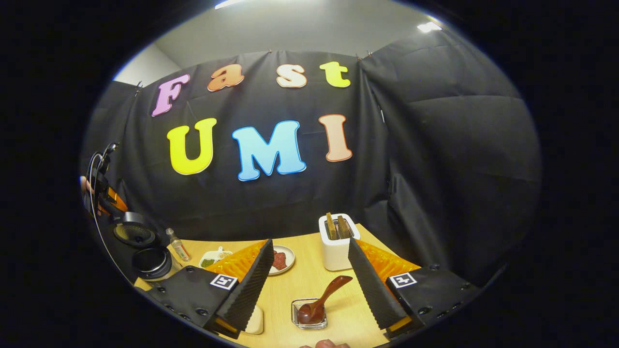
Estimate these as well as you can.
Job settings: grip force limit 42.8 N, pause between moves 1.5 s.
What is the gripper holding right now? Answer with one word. Nothing
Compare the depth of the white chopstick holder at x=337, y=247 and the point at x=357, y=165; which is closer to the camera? The white chopstick holder at x=337, y=247
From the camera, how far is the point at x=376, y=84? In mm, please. 862 mm
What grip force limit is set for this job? The grip force limit is 42.8 N.
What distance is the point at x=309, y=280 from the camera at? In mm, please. 412 mm
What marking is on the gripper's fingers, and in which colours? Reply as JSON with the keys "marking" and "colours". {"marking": "square tag", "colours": ["black", "white"]}
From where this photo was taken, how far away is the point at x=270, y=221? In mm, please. 814 mm
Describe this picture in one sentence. A fisheye view shows an open two-jaw gripper over a light wooden table with a few dishes, a reddish-brown spoon and a white container, in front of a black cloth with colourful letters on it.
